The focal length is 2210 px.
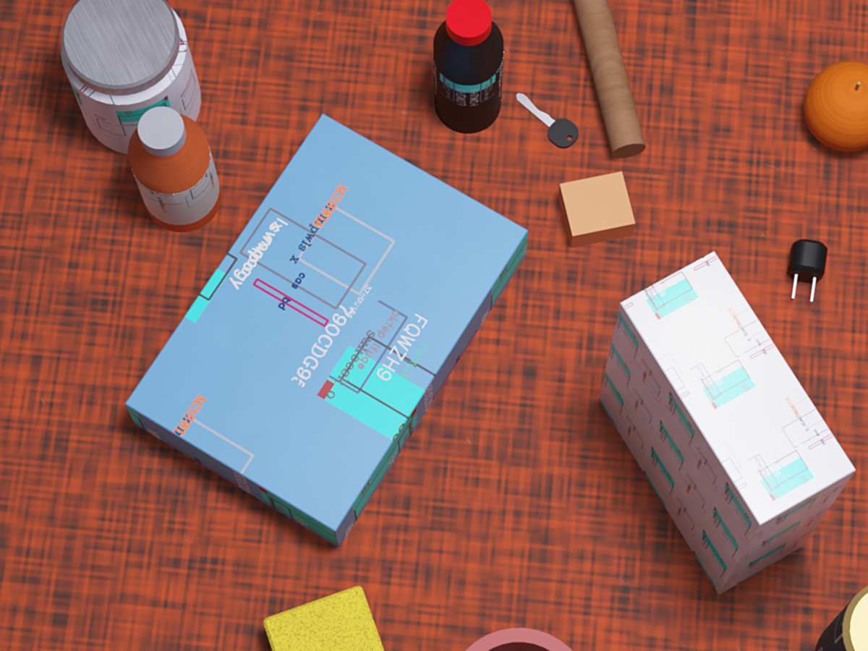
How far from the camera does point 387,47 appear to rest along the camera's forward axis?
1589mm

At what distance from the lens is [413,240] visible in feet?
4.88

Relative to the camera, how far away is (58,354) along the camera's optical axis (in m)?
1.52

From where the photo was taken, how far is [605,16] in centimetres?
156.9

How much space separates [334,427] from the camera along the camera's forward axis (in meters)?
1.45

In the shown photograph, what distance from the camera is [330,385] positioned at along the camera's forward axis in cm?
145.8

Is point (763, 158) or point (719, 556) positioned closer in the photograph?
point (719, 556)

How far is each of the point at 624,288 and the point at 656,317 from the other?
0.748 ft

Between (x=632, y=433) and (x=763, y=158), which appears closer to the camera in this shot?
(x=632, y=433)

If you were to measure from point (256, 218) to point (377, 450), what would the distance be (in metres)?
0.18

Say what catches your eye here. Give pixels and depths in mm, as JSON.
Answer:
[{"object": "box", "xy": [720, 423], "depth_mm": 1284}]

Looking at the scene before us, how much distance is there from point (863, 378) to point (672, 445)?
0.20 meters

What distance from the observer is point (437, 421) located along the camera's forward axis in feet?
4.93

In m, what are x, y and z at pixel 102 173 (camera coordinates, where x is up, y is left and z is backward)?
(0.108, 0.234, -1.561)

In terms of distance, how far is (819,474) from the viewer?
4.180 feet

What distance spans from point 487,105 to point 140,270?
267 millimetres

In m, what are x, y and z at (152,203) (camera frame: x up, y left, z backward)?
(0.083, 0.192, -1.506)
